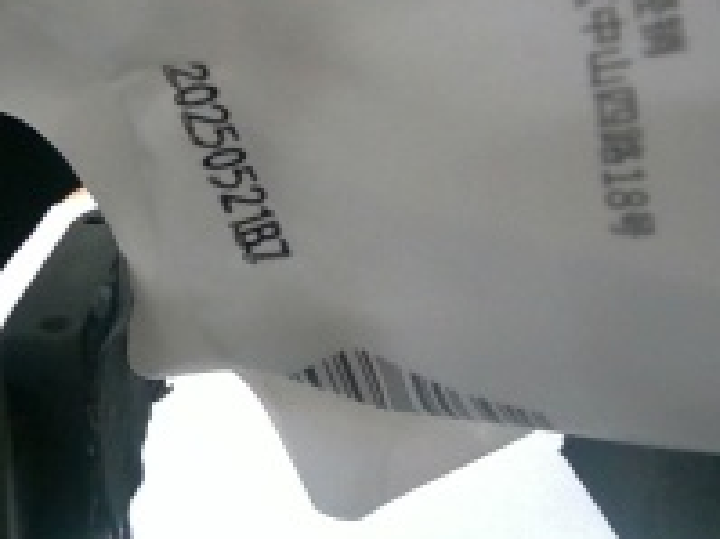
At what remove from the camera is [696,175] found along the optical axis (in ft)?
0.18

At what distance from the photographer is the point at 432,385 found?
0.07 metres

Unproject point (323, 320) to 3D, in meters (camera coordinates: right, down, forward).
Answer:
(-0.003, 0.005, 0.073)

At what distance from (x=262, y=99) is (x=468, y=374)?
0.03 metres

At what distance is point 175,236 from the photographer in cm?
7.5

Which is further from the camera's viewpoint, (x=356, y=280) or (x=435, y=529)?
(x=435, y=529)

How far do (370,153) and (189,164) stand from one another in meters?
0.02

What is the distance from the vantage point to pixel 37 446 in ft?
0.25

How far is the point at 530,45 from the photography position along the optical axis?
0.180 feet

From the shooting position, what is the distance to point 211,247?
0.07 m

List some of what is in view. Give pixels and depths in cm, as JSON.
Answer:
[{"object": "barcode", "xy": [432, 385], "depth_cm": 7.2}, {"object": "white label", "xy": [598, 103], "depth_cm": 5.5}]

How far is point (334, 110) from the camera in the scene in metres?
0.06

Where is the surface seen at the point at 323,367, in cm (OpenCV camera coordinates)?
(-0.4, 0.9, 7.6)

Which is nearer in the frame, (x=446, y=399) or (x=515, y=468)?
(x=446, y=399)

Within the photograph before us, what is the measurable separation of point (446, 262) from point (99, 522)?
0.148 ft

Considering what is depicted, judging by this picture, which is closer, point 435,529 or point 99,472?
point 99,472

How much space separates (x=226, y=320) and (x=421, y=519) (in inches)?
6.61

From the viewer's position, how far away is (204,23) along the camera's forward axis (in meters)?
0.06
